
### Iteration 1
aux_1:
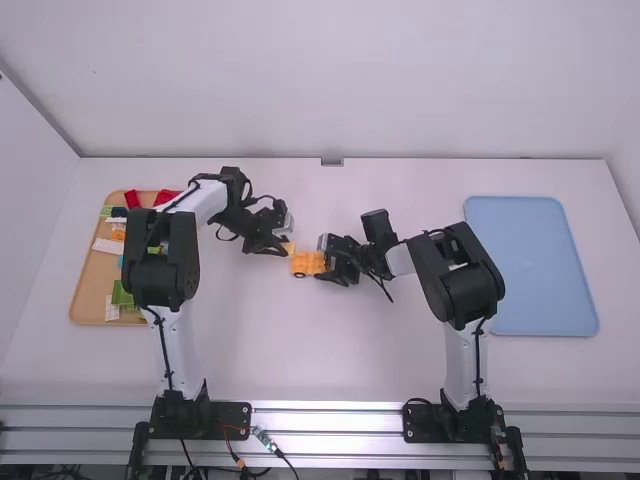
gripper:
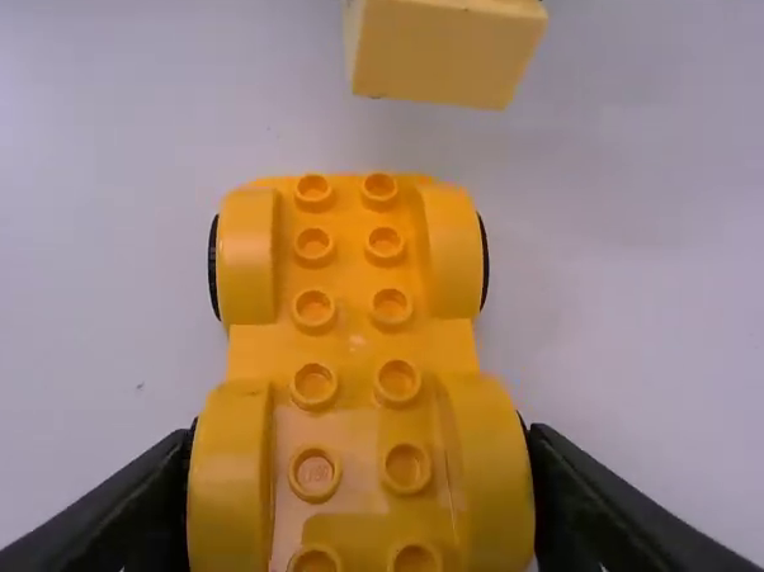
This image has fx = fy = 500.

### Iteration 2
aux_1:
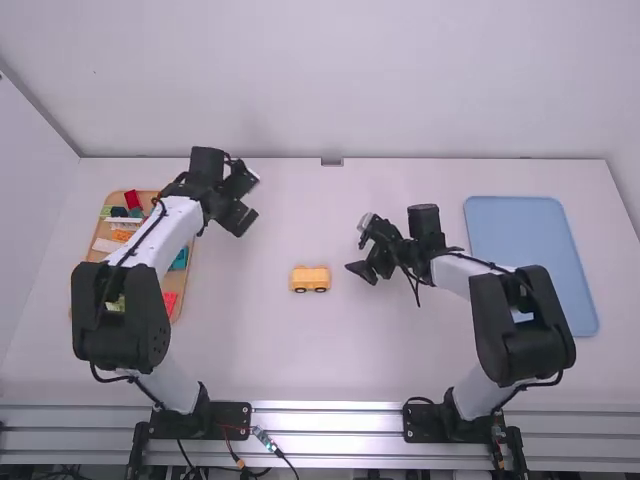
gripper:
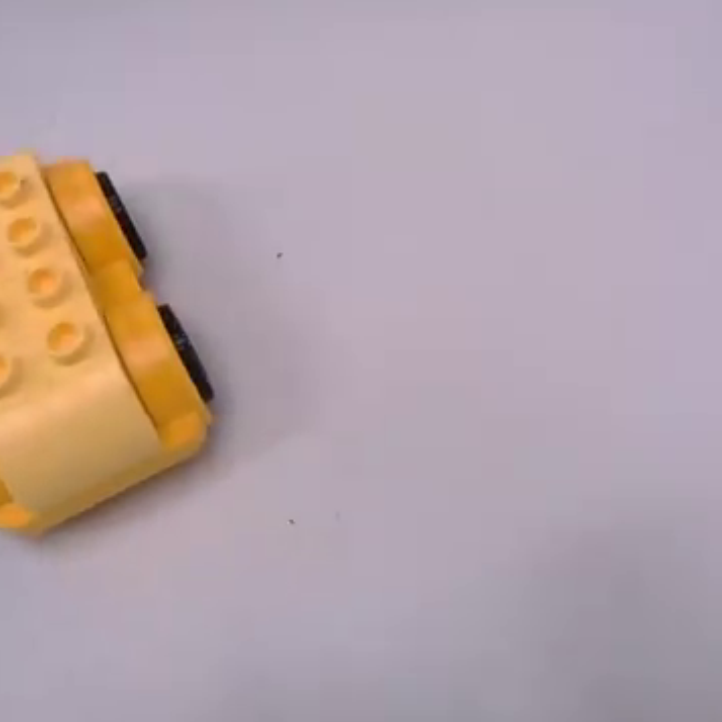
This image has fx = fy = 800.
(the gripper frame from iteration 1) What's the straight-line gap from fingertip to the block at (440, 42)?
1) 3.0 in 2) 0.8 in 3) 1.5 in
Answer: 1) 3.0 in
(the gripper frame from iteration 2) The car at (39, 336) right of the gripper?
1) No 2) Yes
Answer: 1) No
